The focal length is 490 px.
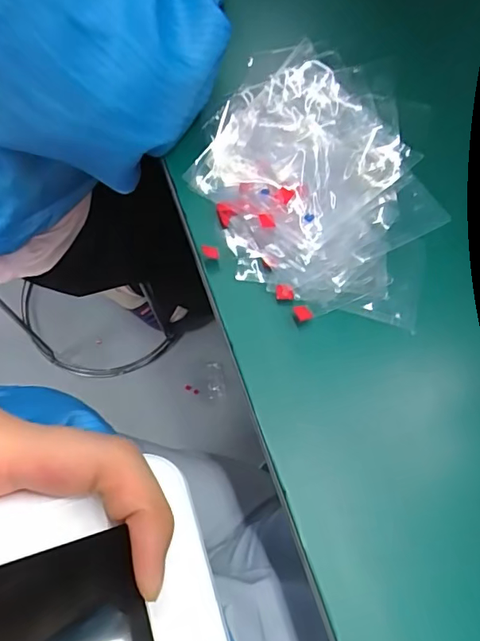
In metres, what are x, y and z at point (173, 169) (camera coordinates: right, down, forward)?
(-0.042, -0.096, 0.313)

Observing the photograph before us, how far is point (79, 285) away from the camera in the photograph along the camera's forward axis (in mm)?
587

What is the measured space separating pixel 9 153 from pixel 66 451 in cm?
37.9

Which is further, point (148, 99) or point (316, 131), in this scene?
point (316, 131)

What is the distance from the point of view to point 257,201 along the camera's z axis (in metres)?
0.29

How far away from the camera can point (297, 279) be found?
10.75 inches

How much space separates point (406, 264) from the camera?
0.28 m

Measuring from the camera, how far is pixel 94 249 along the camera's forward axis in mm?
567

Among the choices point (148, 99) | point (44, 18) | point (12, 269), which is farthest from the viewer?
point (12, 269)

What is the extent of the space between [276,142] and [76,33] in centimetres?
12.2

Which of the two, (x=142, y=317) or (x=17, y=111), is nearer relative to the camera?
(x=17, y=111)

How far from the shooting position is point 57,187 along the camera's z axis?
0.49 meters

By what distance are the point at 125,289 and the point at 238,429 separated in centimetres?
36.8

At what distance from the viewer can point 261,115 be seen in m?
0.30

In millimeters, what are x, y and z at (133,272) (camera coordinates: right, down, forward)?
(-131, -59, 604)

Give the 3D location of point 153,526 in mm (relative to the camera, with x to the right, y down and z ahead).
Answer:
(-24, 57, 135)

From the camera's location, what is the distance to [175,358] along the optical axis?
1.08m

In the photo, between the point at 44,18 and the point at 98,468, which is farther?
the point at 44,18

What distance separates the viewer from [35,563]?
13.4cm

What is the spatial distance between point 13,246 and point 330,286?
372 mm

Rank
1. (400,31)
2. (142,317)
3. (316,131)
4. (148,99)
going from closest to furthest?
(148,99), (316,131), (400,31), (142,317)

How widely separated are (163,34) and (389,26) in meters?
0.75

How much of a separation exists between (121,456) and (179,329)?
945 millimetres
